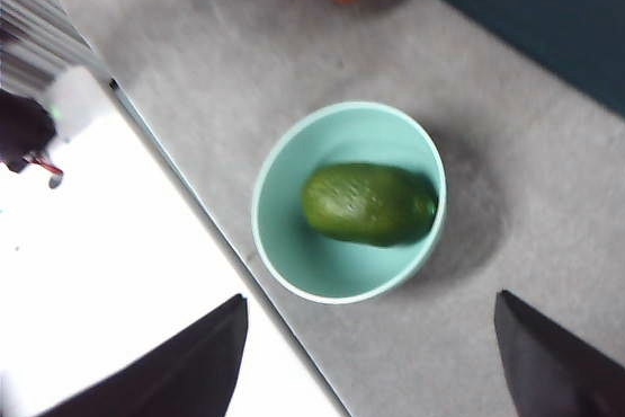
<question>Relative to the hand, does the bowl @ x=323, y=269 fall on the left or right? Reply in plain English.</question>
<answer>To bring the tool in line with the bowl @ x=323, y=269, nudge it left.</answer>
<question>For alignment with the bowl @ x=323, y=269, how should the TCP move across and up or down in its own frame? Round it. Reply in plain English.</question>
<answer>The sideways and vertical offset from the gripper's axis to the bowl @ x=323, y=269 is 3 cm left and 9 cm down.</answer>
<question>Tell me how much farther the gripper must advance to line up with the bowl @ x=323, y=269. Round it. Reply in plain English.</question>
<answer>The forward offset of the bowl @ x=323, y=269 from the gripper's fingertips along the gripper's pointing direction is 17 cm.</answer>
